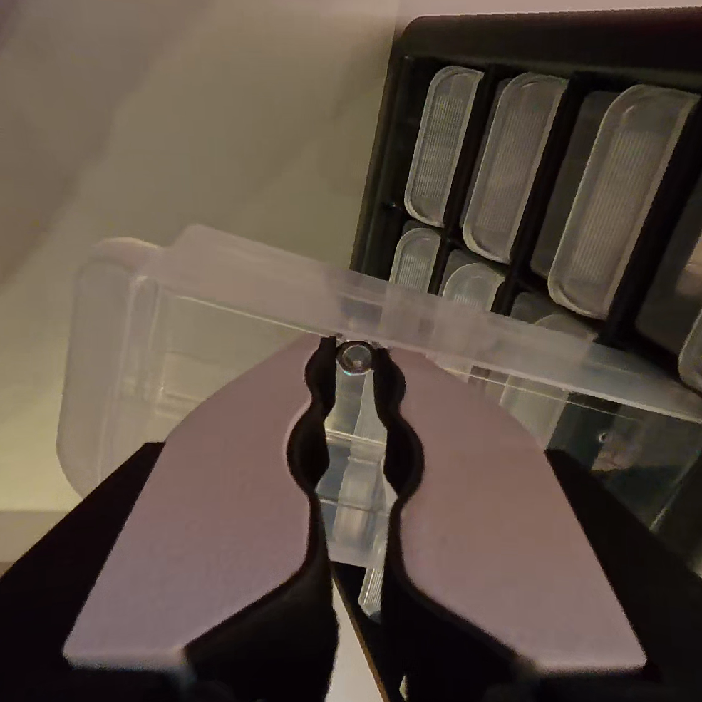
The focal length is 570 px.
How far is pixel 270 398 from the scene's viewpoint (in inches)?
4.10

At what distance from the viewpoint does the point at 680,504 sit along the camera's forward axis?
0.119 metres

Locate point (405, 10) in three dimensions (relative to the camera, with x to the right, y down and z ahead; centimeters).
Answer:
(2.3, -14.1, 25.1)

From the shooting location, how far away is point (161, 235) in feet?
0.844

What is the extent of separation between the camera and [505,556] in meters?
0.073

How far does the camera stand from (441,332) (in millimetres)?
132

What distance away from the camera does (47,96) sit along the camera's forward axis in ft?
0.728

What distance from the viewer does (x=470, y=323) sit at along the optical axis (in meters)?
0.141

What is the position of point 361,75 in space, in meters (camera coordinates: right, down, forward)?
(0.005, -0.117, 0.257)

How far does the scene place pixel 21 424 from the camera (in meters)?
0.272

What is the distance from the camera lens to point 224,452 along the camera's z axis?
0.091 metres
